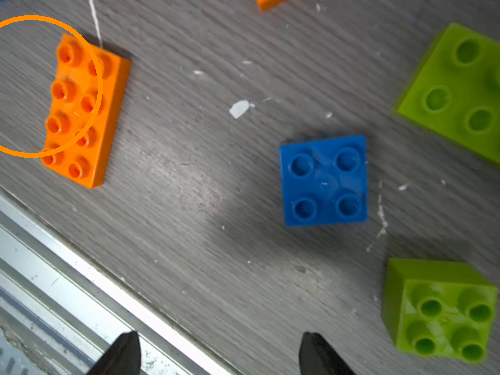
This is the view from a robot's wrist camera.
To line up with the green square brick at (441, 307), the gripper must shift right.
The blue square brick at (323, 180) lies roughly 6.6 centimetres from the fingertips.
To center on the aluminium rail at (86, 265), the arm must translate left.
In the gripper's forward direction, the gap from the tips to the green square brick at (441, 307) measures 0.9 centimetres.
